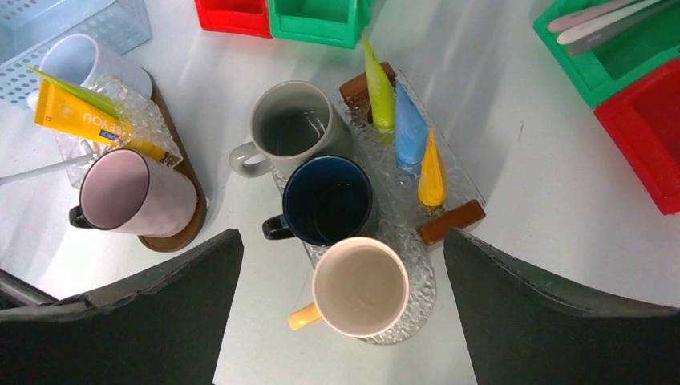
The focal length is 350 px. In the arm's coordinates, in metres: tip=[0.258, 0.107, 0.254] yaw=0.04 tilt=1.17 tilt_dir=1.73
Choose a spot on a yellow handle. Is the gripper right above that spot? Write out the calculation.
Yellow handle: pixel (308, 314)
Where the gripper would land: (388, 260)
Offset right in the picture ≈ -0.068 m
Offset up in the picture ≈ -0.043 m
Picture right, in the arm's axes = (cos(yaw), sin(yaw)) = (cos(0.04), sin(0.04)) = (0.999, 0.040)
Picture up, in the arm's axes = (-sin(yaw), cos(yaw)) = (-0.040, 0.999)
Move = offset right * picture right + offset up * picture up = -0.068 * (0.999, 0.040) + (-0.043) * (-0.040, 0.999) = (-0.066, -0.046) m
Goal = tip + move = (0.258, 0.107) + (-0.066, -0.046) = (0.192, 0.061) m
Distance to move = sqrt((-0.066)^2 + (-0.046)^2) = 0.080 m
Lined up (within 0.02 m)? 0.080 >= 0.02, so no
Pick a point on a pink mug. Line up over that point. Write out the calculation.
Pink mug: pixel (145, 212)
Where the gripper would land: (388, 260)
Offset right in the picture ≈ -0.243 m
Offset up in the picture ≈ 0.051 m
Picture right, in the arm's axes = (cos(yaw), sin(yaw)) = (cos(0.04), sin(0.04)) = (0.999, 0.040)
Picture up, in the arm's axes = (-sin(yaw), cos(yaw)) = (-0.040, 0.999)
Move = offset right * picture right + offset up * picture up = -0.243 * (0.999, 0.040) + 0.051 * (-0.040, 0.999) = (-0.245, 0.041) m
Goal = tip + move = (0.258, 0.107) + (-0.245, 0.041) = (0.013, 0.148) m
Distance to move = sqrt((-0.245)^2 + 0.041^2) = 0.248 m
Lined up already (within 0.02 m)? 0.248 >= 0.02, so no
